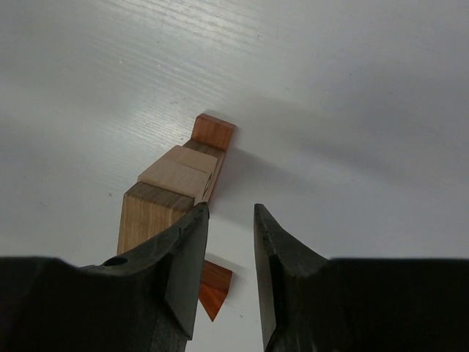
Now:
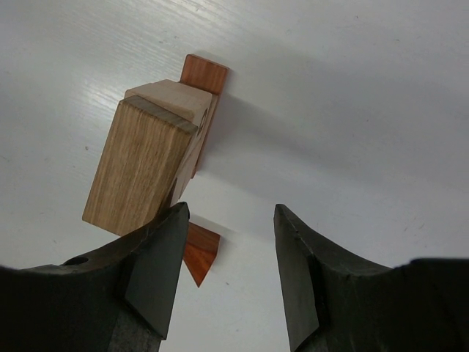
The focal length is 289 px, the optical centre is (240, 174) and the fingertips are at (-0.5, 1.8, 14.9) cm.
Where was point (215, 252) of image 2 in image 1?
[227, 288]
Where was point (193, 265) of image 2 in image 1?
[206, 301]
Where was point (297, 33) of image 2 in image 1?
[295, 91]
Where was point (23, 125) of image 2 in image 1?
[57, 176]
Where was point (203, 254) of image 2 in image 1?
[215, 291]
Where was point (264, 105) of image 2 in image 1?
[268, 156]
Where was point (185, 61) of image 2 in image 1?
[195, 123]
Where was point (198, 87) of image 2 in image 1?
[207, 145]
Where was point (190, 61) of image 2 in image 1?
[199, 122]
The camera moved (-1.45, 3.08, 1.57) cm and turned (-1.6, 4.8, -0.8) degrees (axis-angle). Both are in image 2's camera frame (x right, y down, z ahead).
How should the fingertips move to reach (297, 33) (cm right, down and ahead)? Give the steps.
Match in image 1: (295, 91)
Lens distortion: small
Without the rotation = (295, 91) rotated by (1.6, -4.8, 0.8) degrees = (272, 84)
Shift in y = 84 - 33 = 51 px
Pixels from centre = 84 - 174 = -90 px
Depth = (focal length · move down - pixels from centre · move ahead) / shift = (289 · 3.08 - (-90) · 1.57) / 51 = (890.12 - (-141.3)) / 51 = 1031.42 / 51 = 20.2 cm
Right of the camera = (x - centre x) · depth / focal length = (297 - 240) · 20.2 / 289 = 4.0 cm
Down from the camera = (y - centre y) · depth / focal length = (33 - 174) · 20.2 / 289 = -9.9 cm
From the fingertips = (right, down, depth) - fingertips = (4.0, -9.9, 20.2) - (-0.5, 1.8, 14.9) = (4.5, -11.7, 5.3) cm
Between the fingers? no
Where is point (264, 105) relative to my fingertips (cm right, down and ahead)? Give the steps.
Match in image 1: (268, 156)
Lens distortion: small
Without the rotation = (268, 156) rotated by (1.6, -4.8, 0.8) degrees = (244, 148)
Shift in y = 148 - 105 = 43 px
Pixels from centre = 148 - 174 = -26 px
Depth = (focal length · move down - pixels from centre · move ahead) / shift = (289 · 3.08 - (-26) · 1.57) / 43 = (890.12 - (-40.82)) / 43 = 930.94 / 43 = 21.6 cm
Right of the camera = (x - centre x) · depth / focal length = (264 - 240) · 21.6 / 289 = 1.8 cm
Down from the camera = (y - centre y) · depth / focal length = (105 - 174) · 21.6 / 289 = -5.2 cm
From the fingertips = (right, down, depth) - fingertips = (1.8, -5.2, 21.6) - (-0.5, 1.8, 14.9) = (2.3, -7.0, 6.7) cm
Between the fingers? no
